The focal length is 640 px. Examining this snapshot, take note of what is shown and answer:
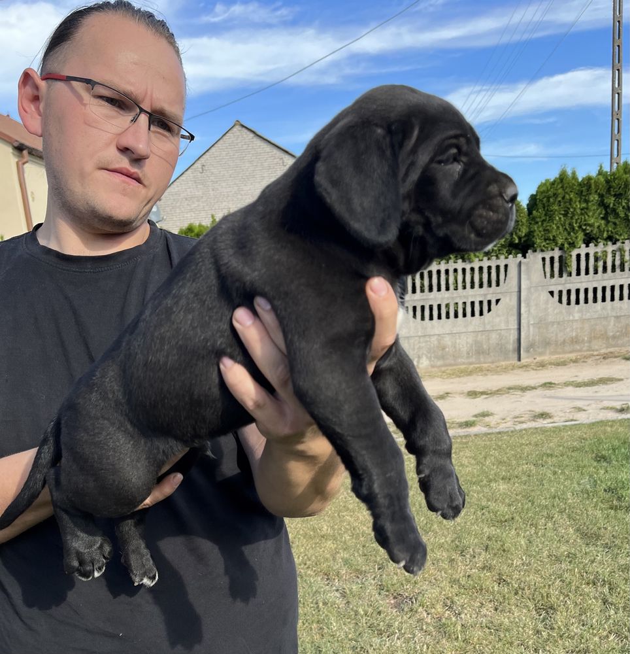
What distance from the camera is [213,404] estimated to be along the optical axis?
2.37 metres

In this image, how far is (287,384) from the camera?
2.25 metres

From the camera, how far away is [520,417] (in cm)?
1109

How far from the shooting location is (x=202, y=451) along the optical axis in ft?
8.83

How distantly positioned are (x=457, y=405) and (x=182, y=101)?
10171 mm

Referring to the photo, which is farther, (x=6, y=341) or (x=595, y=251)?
(x=595, y=251)

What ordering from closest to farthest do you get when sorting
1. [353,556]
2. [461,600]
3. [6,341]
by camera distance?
[6,341]
[461,600]
[353,556]

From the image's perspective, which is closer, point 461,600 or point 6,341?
point 6,341

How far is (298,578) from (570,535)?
2.67 m

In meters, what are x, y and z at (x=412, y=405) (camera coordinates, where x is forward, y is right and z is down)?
(2.62, 0.40, 0.32)

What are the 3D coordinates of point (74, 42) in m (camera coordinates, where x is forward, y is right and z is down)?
(2.88, -1.08, -1.28)

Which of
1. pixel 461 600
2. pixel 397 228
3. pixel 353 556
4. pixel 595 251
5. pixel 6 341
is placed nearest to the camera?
pixel 397 228

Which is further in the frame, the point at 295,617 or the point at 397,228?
the point at 295,617

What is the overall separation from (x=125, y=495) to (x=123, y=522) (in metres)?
0.31

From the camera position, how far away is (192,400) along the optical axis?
237cm

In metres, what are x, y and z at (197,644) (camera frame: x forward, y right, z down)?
(2.51, -0.47, 1.25)

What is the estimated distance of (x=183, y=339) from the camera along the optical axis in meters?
2.36

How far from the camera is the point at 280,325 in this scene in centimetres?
217

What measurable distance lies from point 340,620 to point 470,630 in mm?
1044

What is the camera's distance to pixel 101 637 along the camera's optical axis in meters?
2.46

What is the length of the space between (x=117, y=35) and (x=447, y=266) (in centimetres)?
1338

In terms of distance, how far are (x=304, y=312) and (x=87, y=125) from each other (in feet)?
4.56

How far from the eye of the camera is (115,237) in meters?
2.96
